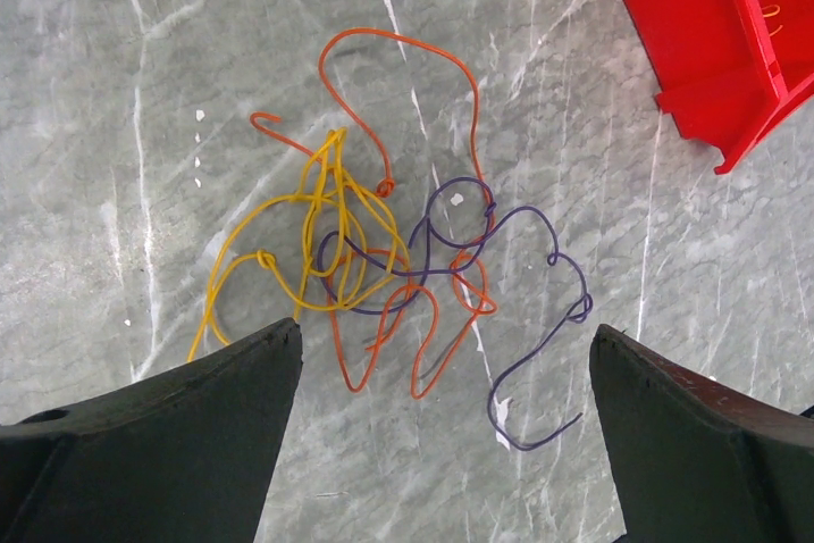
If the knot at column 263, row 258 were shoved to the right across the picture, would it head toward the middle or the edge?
the middle
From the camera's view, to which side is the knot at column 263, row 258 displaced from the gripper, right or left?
left
